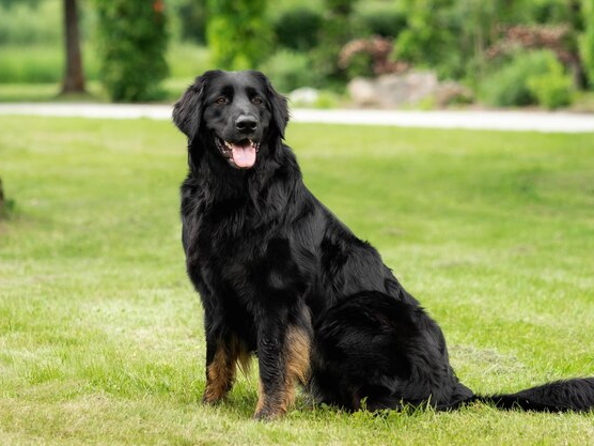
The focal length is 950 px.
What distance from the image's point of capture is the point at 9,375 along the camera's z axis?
5345 mm

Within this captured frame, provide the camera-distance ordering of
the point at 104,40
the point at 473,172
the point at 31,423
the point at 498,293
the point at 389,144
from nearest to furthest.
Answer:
the point at 31,423, the point at 498,293, the point at 473,172, the point at 389,144, the point at 104,40

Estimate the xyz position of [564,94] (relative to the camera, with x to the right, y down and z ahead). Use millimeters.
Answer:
(6014, -2881, 21344)

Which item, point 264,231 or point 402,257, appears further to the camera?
point 402,257

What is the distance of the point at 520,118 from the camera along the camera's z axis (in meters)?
20.0

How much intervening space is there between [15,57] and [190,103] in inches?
1431

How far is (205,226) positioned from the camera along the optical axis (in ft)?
15.7

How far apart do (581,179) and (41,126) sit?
11383 mm

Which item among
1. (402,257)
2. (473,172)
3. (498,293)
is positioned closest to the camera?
(498,293)

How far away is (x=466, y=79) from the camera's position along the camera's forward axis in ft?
84.4

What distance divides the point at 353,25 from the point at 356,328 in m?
26.9

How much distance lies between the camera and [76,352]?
599cm

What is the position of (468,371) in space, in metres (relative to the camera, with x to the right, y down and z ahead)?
(1.07, 0.93, 5.95)

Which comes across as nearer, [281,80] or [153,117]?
[153,117]

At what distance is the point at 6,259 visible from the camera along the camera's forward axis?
936 cm

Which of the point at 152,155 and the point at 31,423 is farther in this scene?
the point at 152,155

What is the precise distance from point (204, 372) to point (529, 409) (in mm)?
1949

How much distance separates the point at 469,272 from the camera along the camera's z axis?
901cm

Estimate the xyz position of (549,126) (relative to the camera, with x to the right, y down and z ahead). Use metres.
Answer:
(4.89, -1.86, 18.37)

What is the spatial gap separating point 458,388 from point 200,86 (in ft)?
6.67

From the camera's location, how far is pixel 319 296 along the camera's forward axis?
485cm

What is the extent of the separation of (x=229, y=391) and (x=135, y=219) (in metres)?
6.51

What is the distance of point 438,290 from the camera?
27.0 feet
